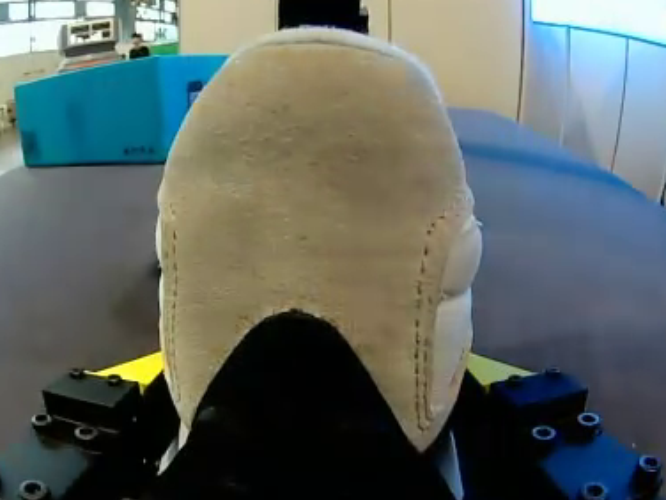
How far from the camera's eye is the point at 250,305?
8.6 cm

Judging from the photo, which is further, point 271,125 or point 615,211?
point 615,211

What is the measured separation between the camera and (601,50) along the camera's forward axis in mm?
1594

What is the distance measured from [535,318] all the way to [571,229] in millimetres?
148

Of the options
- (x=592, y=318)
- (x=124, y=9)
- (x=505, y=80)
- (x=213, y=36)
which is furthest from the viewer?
(x=124, y=9)

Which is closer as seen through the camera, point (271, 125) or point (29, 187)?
point (271, 125)

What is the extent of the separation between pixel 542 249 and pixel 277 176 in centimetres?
24.1

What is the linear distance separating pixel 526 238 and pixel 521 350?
0.133 metres

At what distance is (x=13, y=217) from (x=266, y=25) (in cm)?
238.1

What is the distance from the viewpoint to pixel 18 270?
0.204m

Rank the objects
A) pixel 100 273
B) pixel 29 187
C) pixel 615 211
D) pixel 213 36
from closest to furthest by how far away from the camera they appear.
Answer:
pixel 100 273 < pixel 615 211 < pixel 29 187 < pixel 213 36

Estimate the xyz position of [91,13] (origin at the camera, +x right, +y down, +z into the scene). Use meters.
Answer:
(-3.920, -3.727, 4.207)

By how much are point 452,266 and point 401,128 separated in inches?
1.37

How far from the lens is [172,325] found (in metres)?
0.089

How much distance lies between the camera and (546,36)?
1637mm

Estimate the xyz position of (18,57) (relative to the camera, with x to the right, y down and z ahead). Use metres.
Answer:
(-4.547, -2.633, 3.414)

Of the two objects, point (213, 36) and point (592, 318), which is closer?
point (592, 318)

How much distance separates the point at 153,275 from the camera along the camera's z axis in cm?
21.8

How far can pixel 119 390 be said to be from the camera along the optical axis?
3.20 inches

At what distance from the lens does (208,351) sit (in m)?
0.087

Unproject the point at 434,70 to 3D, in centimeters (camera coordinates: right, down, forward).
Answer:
(61.6, -104.8, 197.6)

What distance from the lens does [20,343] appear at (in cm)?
14.6

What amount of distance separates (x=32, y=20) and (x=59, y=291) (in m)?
6.355
